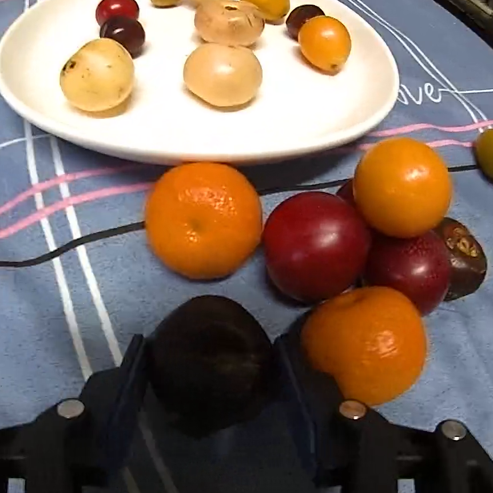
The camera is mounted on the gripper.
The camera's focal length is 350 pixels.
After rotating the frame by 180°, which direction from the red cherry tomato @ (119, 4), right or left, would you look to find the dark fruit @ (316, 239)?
left

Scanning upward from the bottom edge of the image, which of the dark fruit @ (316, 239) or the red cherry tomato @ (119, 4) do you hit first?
the dark fruit

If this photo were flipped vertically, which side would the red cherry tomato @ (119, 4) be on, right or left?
left

